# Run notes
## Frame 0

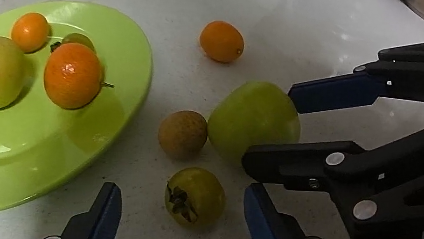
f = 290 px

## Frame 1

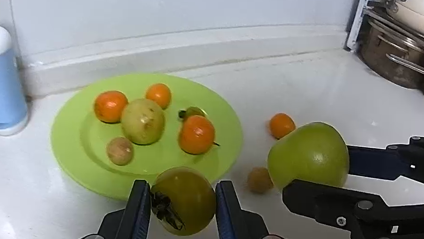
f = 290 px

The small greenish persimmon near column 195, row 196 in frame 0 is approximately 1.2 inches in width.
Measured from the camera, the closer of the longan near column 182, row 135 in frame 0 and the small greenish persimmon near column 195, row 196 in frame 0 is the small greenish persimmon.
